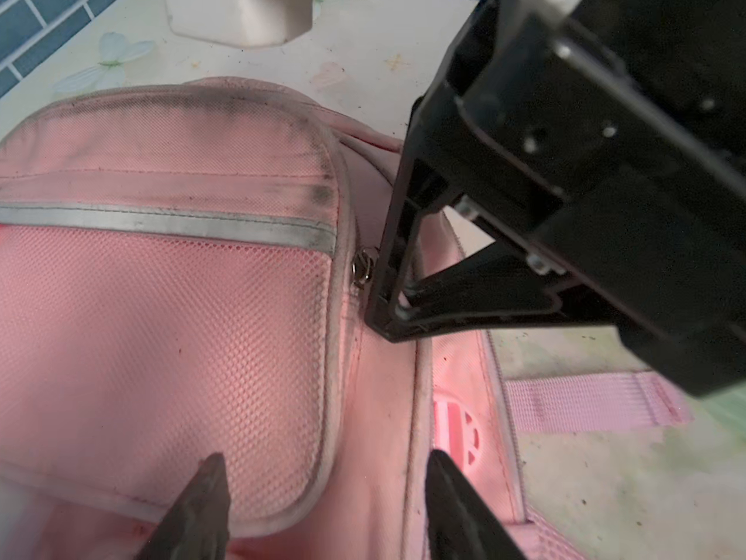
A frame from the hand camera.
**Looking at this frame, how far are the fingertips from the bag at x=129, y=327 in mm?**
96

